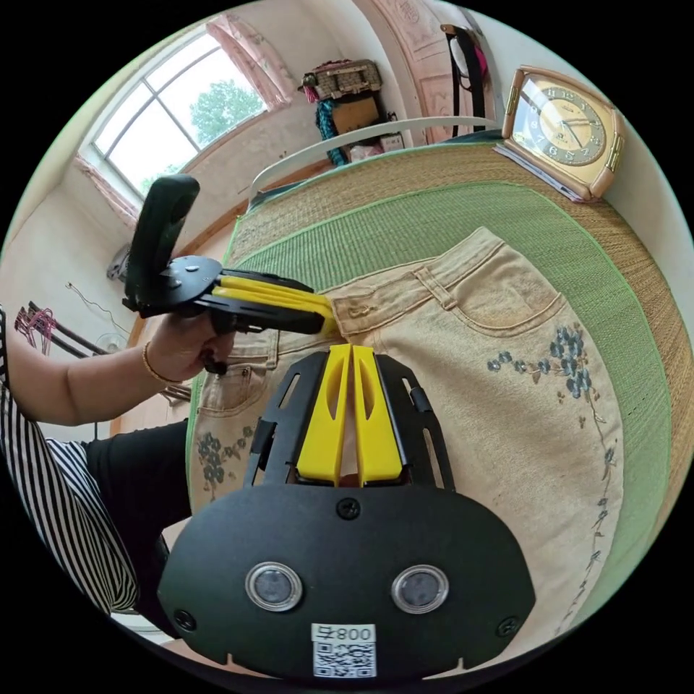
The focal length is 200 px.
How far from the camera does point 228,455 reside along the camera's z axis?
7.58 inches

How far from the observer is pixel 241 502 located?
0.141 feet

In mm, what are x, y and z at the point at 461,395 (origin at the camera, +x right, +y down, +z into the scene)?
(92, 34, 148)

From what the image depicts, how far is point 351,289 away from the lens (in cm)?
23.3

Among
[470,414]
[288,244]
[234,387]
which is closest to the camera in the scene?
[470,414]

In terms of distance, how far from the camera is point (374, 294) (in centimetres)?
21.6

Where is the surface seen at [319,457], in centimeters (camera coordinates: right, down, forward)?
(-1.0, 3.5, 6.3)

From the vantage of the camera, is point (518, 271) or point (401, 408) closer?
point (401, 408)

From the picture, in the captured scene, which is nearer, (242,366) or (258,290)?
(258,290)

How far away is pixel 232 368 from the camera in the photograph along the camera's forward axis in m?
0.23

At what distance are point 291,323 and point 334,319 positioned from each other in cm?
4.8

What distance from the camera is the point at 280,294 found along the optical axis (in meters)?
0.17

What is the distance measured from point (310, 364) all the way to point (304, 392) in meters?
0.02

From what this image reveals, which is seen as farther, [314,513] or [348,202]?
[348,202]

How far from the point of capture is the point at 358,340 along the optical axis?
0.653 feet

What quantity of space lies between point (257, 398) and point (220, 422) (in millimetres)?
66

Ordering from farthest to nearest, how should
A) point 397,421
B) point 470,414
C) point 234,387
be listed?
point 234,387
point 470,414
point 397,421

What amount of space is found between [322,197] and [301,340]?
1.150 feet

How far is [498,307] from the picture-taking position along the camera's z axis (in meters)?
0.17

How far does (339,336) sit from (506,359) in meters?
0.16

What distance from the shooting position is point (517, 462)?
11.2 centimetres

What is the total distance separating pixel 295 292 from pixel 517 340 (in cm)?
20.8

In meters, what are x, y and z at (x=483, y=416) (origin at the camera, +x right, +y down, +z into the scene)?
(0.107, 0.050, 0.136)
